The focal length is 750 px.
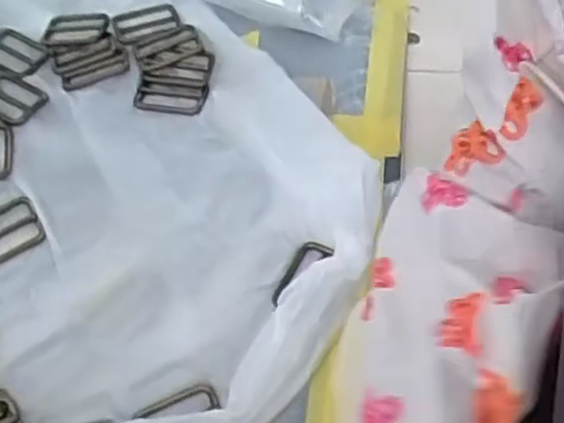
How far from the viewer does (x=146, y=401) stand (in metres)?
0.385

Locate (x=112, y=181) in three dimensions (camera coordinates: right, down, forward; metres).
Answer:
(-0.097, -0.017, 0.447)

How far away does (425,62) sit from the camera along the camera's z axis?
1.673 feet

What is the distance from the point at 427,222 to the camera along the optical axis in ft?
0.987

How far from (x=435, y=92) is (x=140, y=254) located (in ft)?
0.720

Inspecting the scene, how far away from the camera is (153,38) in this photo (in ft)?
1.637

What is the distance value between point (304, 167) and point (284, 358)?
113mm

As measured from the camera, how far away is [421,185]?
317 mm

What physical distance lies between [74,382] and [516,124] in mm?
254

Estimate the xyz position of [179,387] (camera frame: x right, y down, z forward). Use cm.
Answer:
(-5.1, 9.0, 38.7)

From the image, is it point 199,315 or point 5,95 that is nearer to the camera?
point 199,315

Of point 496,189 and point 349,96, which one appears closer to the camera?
point 496,189

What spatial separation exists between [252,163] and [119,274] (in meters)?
0.099

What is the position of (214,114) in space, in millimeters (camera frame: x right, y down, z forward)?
(-41, -59, 468)

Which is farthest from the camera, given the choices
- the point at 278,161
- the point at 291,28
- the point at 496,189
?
the point at 291,28

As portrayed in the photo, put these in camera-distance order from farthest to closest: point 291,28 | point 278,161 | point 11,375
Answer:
point 291,28 → point 278,161 → point 11,375

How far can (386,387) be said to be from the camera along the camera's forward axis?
0.270 metres

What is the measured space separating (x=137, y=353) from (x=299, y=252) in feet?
0.337

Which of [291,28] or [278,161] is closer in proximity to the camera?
[278,161]

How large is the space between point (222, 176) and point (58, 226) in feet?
0.316

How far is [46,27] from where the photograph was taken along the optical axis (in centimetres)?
51.7

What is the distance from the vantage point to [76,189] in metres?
0.445

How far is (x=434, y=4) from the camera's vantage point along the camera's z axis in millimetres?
530
